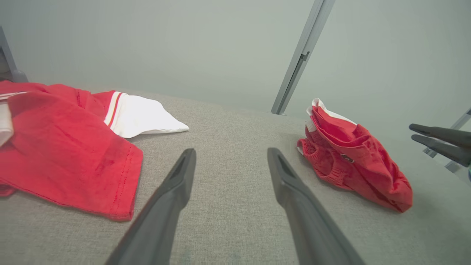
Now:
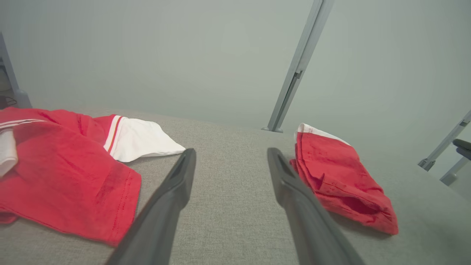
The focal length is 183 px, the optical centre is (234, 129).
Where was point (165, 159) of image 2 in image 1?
[166, 136]
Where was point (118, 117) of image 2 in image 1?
[118, 93]
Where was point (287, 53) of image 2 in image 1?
[294, 33]
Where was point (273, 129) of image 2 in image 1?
[278, 111]
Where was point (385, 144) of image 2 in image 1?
[390, 131]
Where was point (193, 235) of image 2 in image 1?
[197, 210]
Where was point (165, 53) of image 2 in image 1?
[167, 31]
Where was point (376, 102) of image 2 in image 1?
[384, 87]
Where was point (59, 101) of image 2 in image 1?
[59, 80]
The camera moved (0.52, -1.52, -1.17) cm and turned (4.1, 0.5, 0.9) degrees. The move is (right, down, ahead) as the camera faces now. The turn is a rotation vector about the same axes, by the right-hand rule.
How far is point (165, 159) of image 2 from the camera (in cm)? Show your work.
Same point in image 1: (166, 136)
Lens distortion: small
Without the rotation = (166, 136) rotated by (-4.1, -0.5, -0.9) degrees = (164, 150)
Shift in y = 150 - 159 = -9 px, too small to triangulate
Depth ~ 29.1 cm
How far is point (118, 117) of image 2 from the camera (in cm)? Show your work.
Same point in image 1: (118, 93)
Lens distortion: small
Without the rotation = (118, 93) rotated by (-4.1, -0.5, -0.9) degrees = (117, 108)
Shift in y = 108 - 117 = -9 px, too small to triangulate
Depth ~ 32.0 cm
